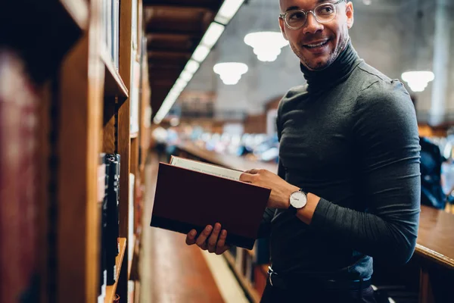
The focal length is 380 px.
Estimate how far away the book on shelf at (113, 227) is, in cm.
93.4
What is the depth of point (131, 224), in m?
1.53
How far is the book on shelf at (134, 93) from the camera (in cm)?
160.4
